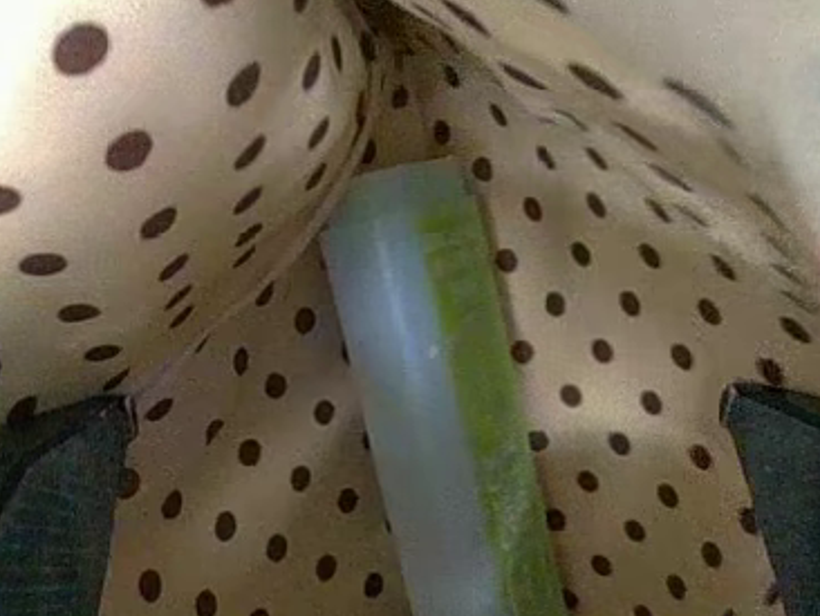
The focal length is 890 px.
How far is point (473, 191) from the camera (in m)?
0.133
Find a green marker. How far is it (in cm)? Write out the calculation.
Pixel: (442, 455)
Endpoints: (398, 547), (544, 512)
Apparent size = sqrt((544 - 398)^2 + (547 - 512)^2) = 150 px
True size ≈ 2.3 cm
Distance from the camera = focal length * true size / apparent size = 890 * 2.3 / 150 = 13.6 cm
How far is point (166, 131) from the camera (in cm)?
7.7
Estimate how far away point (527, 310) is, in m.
0.134
